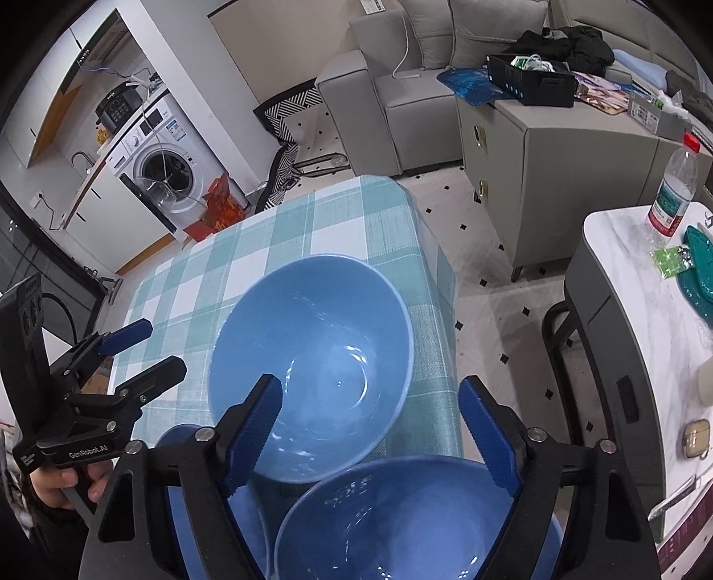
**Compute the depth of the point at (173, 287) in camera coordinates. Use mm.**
440 mm

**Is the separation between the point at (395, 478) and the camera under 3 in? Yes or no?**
No

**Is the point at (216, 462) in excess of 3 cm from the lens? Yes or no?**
Yes

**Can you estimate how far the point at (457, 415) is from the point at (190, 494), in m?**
0.209 m

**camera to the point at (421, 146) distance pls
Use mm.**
903 mm

